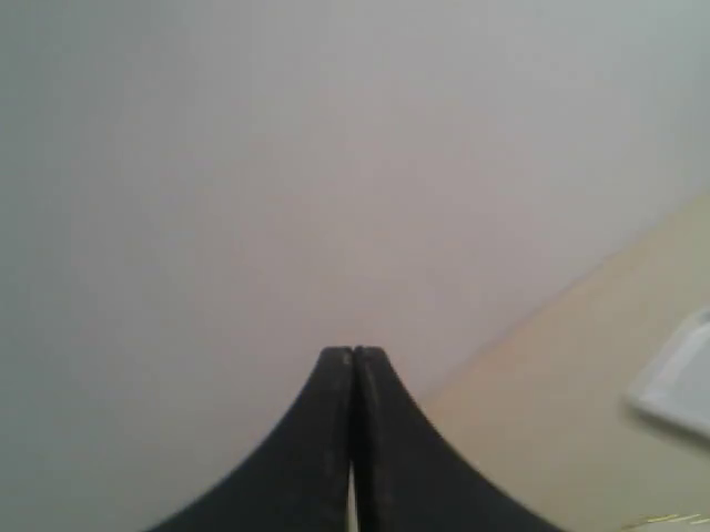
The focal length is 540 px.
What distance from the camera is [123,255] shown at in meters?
0.484

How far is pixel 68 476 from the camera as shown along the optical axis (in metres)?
0.512

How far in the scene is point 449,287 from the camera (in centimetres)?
67.0

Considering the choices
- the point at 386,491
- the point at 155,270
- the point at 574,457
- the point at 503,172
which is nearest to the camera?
the point at 386,491

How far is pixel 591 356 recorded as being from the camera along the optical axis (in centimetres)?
66.0

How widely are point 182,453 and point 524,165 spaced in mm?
509

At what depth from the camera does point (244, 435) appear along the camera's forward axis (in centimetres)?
58.5

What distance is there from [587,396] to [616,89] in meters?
0.397

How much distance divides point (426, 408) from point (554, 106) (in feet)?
1.338

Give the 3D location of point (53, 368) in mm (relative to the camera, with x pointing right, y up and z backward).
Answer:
(-262, -111, -483)

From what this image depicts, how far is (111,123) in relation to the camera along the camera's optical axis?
451 mm

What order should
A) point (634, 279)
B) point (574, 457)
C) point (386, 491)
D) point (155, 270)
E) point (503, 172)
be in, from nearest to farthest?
1. point (386, 491)
2. point (155, 270)
3. point (574, 457)
4. point (503, 172)
5. point (634, 279)

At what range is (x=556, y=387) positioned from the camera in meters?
0.639

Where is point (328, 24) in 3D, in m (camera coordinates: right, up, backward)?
(-0.022, 0.204, -0.516)

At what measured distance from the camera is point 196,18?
1.505 ft

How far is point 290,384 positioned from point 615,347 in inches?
15.27

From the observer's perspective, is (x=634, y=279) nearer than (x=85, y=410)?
No

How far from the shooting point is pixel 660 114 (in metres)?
0.776

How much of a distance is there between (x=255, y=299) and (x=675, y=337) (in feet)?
1.566

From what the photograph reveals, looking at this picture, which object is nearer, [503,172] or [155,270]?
[155,270]

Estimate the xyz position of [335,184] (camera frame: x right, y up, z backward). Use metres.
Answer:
(-0.018, 0.059, -0.563)

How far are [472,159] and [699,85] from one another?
0.420 metres

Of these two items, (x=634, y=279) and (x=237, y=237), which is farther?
(x=634, y=279)
